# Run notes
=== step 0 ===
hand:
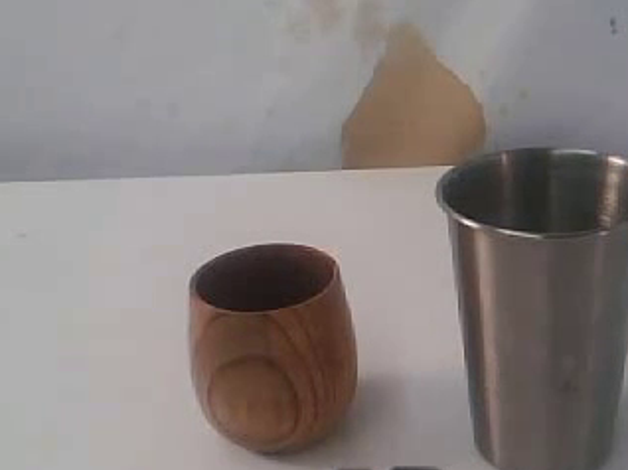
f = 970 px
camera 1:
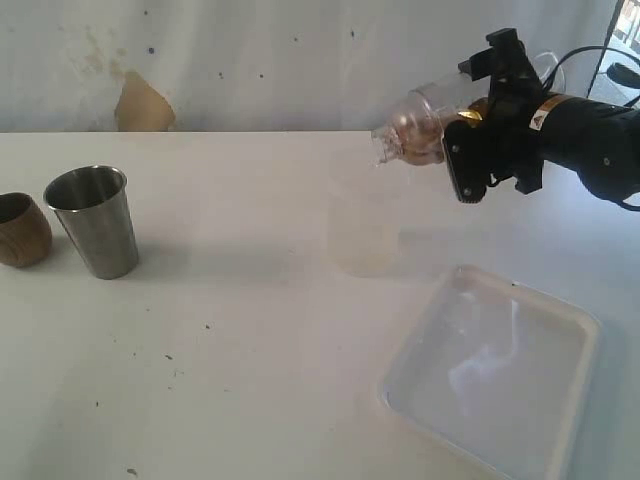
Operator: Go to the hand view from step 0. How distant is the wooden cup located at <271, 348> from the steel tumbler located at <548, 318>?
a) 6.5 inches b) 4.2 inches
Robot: b
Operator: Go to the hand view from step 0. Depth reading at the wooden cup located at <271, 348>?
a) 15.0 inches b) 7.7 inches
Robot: a
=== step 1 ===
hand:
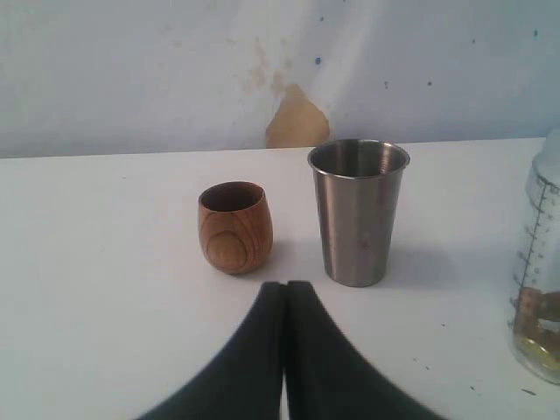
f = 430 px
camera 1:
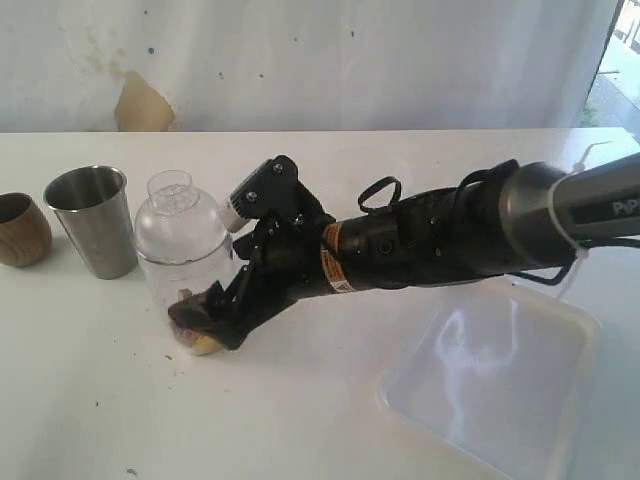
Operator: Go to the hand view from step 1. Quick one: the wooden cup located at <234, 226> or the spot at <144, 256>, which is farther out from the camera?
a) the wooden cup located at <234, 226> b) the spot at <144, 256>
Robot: b
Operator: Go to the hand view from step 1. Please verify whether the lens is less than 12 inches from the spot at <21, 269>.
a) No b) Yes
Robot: a
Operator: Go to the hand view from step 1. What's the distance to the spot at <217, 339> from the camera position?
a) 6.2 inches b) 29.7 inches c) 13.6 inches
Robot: c
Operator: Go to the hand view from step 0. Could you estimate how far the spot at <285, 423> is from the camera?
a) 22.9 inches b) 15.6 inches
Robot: b
